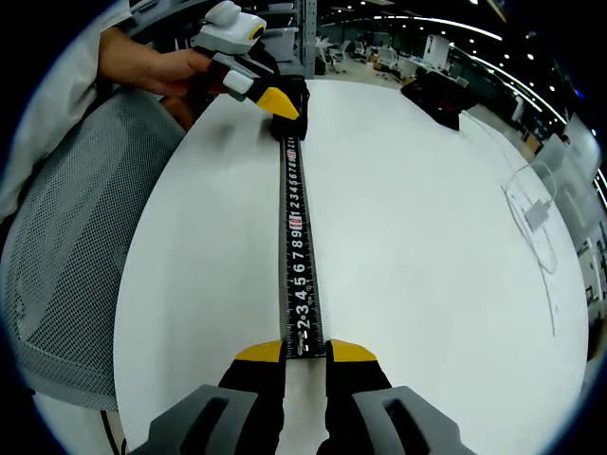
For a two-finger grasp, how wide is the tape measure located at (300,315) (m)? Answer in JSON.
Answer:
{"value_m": 0.025}
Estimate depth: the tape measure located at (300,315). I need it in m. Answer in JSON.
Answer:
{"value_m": 0.121}
